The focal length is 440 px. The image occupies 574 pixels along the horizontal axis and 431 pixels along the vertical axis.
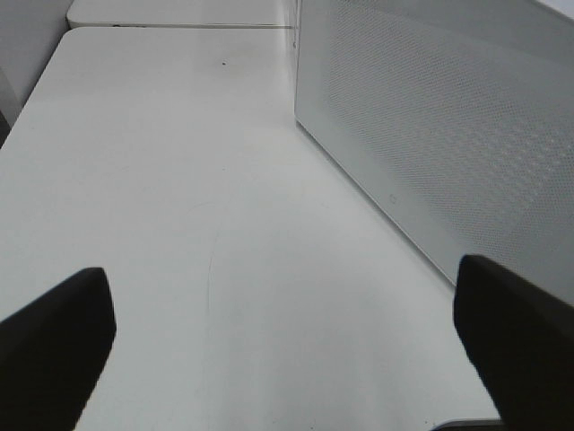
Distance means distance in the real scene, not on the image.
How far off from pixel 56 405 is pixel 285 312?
0.299 m

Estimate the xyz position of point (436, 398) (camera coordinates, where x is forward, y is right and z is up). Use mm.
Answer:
(340, 115, -154)

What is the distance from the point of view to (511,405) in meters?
0.098

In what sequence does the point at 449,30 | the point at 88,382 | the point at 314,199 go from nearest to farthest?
the point at 88,382, the point at 449,30, the point at 314,199

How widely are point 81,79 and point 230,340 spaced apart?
1.422ft

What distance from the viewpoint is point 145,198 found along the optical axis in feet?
1.526

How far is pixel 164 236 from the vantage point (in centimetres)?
43.4

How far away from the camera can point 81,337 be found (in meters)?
0.104

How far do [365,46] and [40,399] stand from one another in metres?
0.357

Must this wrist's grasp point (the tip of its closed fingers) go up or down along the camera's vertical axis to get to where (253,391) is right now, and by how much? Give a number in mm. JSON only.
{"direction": "down", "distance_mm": 117}

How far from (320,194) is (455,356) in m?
0.200

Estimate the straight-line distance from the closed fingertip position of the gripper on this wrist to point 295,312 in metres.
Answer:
0.272

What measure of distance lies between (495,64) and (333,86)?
0.189m

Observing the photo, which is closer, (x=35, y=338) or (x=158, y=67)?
(x=35, y=338)

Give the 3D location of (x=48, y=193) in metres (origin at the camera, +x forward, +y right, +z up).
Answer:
(0.469, -0.248, 0.002)

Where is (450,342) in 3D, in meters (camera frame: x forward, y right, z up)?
(0.370, 0.137, -0.121)

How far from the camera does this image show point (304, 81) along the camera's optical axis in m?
0.492

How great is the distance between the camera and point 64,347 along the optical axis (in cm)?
9.7

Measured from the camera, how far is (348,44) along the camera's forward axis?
0.400 m

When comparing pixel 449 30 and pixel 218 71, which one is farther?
pixel 218 71

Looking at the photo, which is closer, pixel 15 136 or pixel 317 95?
pixel 317 95

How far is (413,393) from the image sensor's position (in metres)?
0.342

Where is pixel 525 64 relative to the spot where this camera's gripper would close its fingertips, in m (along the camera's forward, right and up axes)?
(0.142, 0.141, 0.109)

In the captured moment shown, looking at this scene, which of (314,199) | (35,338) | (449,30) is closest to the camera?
(35,338)

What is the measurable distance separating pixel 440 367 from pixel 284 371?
0.124m

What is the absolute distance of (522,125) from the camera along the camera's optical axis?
27.9 cm

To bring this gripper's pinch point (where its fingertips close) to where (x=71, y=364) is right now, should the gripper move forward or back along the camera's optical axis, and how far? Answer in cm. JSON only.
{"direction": "back", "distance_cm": 2.1}
